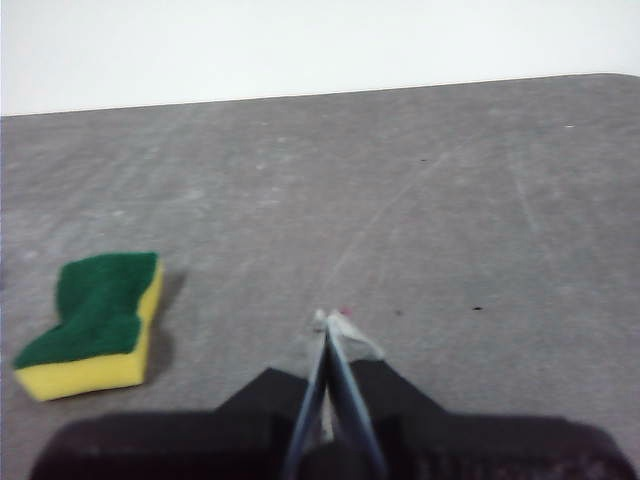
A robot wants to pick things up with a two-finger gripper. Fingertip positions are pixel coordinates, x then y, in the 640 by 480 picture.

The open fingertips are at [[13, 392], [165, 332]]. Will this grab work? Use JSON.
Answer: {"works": true}

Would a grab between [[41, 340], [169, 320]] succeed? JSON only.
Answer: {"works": true}

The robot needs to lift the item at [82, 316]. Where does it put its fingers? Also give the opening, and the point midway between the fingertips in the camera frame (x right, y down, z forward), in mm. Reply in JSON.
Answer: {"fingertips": [[48, 313], [167, 309]], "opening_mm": 85, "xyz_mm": [-152, 51, 314]}

